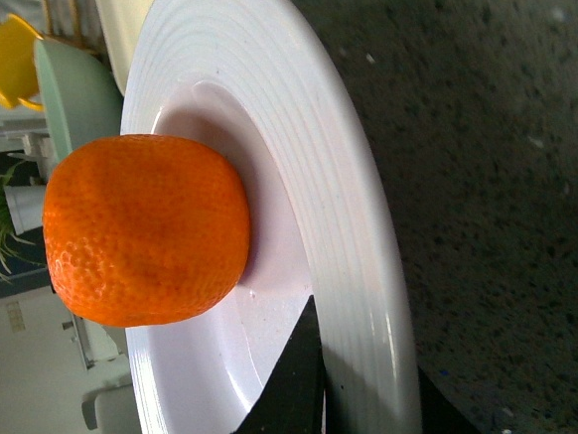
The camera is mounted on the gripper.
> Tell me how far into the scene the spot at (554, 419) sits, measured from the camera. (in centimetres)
Approximately 9.9 cm
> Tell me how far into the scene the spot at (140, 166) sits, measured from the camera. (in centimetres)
Approximately 12.9 cm
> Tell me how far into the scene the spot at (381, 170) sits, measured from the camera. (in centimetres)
Approximately 12.6 cm
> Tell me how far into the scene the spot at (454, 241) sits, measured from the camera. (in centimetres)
Approximately 11.0 cm
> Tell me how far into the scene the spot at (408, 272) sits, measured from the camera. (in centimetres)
Approximately 12.6 cm
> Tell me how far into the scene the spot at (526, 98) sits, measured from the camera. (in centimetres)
Approximately 8.7 cm
